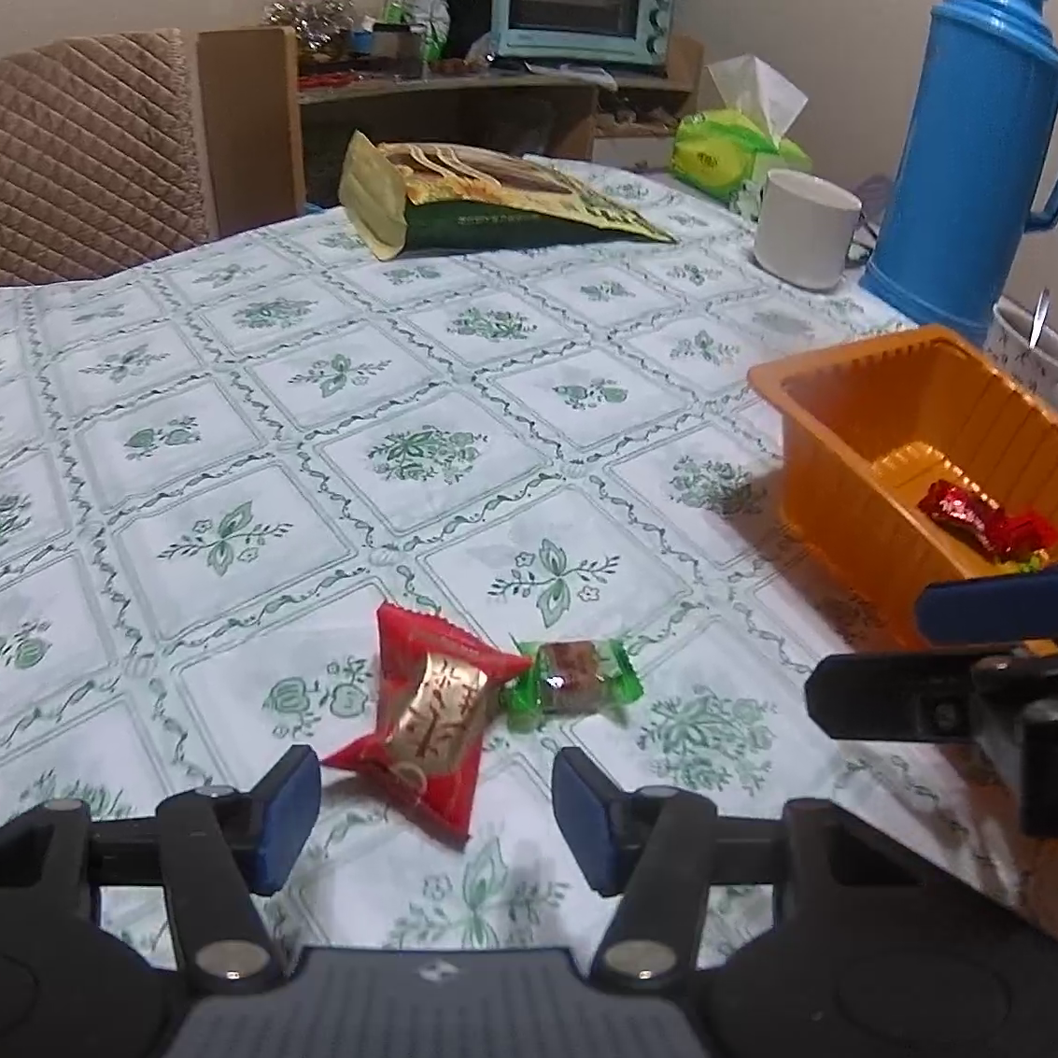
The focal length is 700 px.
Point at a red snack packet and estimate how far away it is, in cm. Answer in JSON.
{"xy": [438, 676], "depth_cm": 19.6}
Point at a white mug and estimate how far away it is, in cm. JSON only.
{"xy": [807, 220], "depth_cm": 42.3}
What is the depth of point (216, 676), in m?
0.231
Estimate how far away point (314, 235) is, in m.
0.489
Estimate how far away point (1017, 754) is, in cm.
8.1
